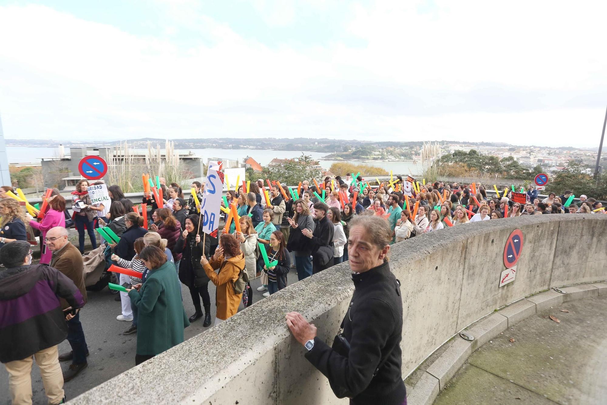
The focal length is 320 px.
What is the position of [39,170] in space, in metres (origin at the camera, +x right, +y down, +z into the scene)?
(-13.24, -1.59, 16.09)

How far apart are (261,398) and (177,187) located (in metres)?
8.01

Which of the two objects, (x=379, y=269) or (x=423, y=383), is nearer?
(x=379, y=269)

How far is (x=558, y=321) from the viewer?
4340 millimetres

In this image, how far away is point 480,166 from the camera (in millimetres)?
27969

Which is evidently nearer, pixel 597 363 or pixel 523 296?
pixel 597 363

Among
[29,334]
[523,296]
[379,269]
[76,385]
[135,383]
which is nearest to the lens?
[135,383]

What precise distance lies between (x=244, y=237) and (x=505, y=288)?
12.3 feet

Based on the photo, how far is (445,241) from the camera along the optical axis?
3.25 m

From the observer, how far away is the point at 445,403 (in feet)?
9.54

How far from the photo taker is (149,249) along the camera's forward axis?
3.19 m

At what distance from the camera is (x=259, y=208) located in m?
7.90

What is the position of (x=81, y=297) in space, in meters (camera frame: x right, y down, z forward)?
(-2.28, 0.97, 3.30)

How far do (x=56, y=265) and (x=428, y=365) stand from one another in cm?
419

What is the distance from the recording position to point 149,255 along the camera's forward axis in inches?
126

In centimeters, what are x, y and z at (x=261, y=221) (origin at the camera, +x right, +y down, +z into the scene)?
(-98, 44, 755)

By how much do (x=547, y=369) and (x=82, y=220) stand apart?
853 centimetres

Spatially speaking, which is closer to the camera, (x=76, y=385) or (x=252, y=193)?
(x=76, y=385)

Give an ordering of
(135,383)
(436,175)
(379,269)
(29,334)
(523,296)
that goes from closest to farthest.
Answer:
1. (135,383)
2. (379,269)
3. (29,334)
4. (523,296)
5. (436,175)

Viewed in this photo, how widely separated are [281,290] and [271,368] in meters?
0.65

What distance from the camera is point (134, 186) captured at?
42.3ft

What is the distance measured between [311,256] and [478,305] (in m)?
3.34

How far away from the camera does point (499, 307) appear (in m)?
4.30
